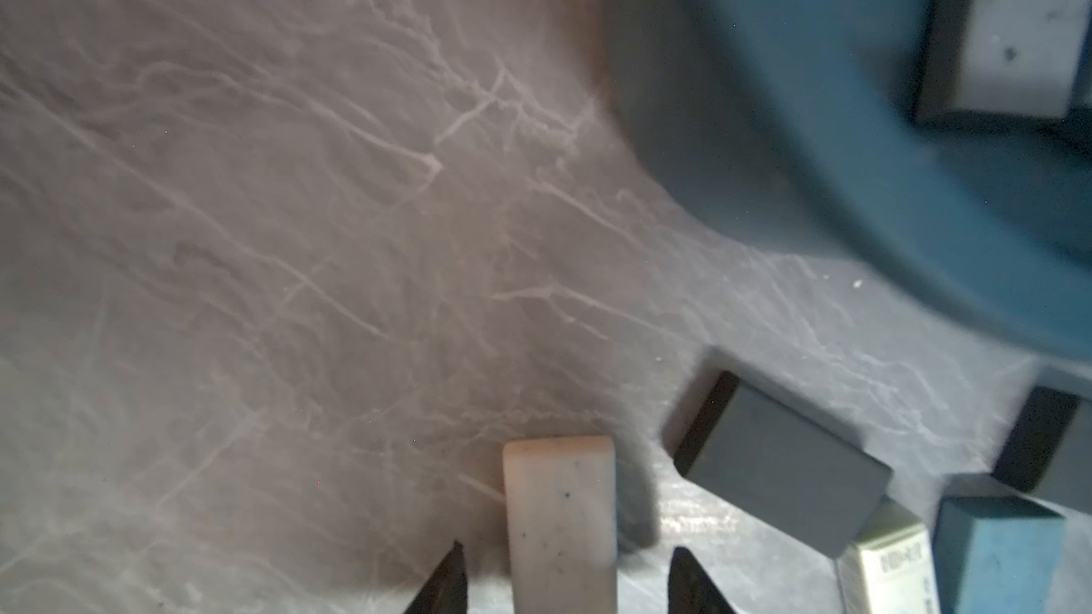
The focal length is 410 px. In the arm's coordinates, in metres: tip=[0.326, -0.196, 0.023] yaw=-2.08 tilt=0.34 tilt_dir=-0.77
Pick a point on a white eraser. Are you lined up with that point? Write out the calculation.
White eraser: pixel (557, 471)
Where the gripper would land: (571, 571)
Error right in the picture ≈ -0.003 m
Error up in the picture ≈ 0.024 m
Picture right, in the arm's axes = (cos(yaw), sin(yaw)) = (cos(-2.08), sin(-2.08)) = (-0.487, -0.873)
Picture up, in the arm's axes = (-sin(yaw), cos(yaw)) = (0.873, -0.487)
Move = error right × picture right + error up × picture up = -0.003 × (-0.487, -0.873) + 0.024 × (0.873, -0.487) = (0.022, -0.009) m
Goal = tip + move = (0.326, -0.196) + (0.022, -0.009) = (0.348, -0.205) m
Distance to move = √(0.022² + (-0.009)²) = 0.024 m
Lined up (within 0.02 m)? 0.024 ≥ 0.02, so no
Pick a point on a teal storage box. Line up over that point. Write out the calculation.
Teal storage box: pixel (999, 537)
Where the gripper would land: (571, 571)
Error right in the picture ≈ 0.105 m
Error up in the picture ≈ 0.003 m
Picture right, in the arm's axes = (cos(yaw), sin(yaw)) = (cos(-2.08), sin(-2.08)) = (-0.487, -0.873)
Picture up, in the arm's axes = (-sin(yaw), cos(yaw)) = (0.873, -0.487)
Move = error right × picture right + error up × picture up = 0.105 × (-0.487, -0.873) + 0.003 × (0.873, -0.487) = (-0.049, -0.093) m
Goal = tip + move = (0.326, -0.196) + (-0.049, -0.093) = (0.277, -0.289) m
Distance to move = √((-0.049)² + (-0.093)²) = 0.105 m
Lined up already (within 0.02 m)? 0.105 ≥ 0.02, so no
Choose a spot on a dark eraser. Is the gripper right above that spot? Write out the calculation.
Dark eraser: pixel (756, 454)
Where the gripper would land: (571, 571)
Error right in the picture ≈ 0.041 m
Error up in the picture ≈ 0.027 m
Picture right, in the arm's axes = (cos(yaw), sin(yaw)) = (cos(-2.08), sin(-2.08)) = (-0.487, -0.873)
Picture up, in the arm's axes = (-sin(yaw), cos(yaw)) = (0.873, -0.487)
Move = error right × picture right + error up × picture up = 0.041 × (-0.487, -0.873) + 0.027 × (0.873, -0.487) = (0.004, -0.049) m
Goal = tip + move = (0.326, -0.196) + (0.004, -0.049) = (0.330, -0.245) m
Distance to move = √(0.004² + (-0.049)²) = 0.049 m
Lined up (within 0.02 m)? 0.049 ≥ 0.02, so no
